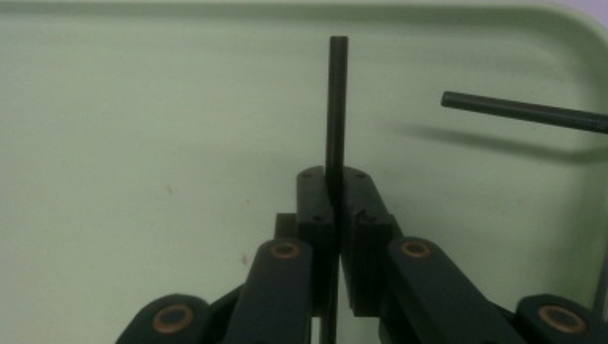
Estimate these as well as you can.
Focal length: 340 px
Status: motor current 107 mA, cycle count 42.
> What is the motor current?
107 mA
> Need to know if the thin black chopstick seen at (337, 100) is further from the camera than the spot at (318, 287). (yes/no)
Yes
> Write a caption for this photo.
A black robotic gripper and two thin dark rods are seen over a pale green tray.
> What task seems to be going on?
Handling thin dark rods
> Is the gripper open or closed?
The gripper's jaws are closed around a thin dark rod.
> From the camera, how far is the spot at (487, 89)? A rough figure will do.
~12 centimeters
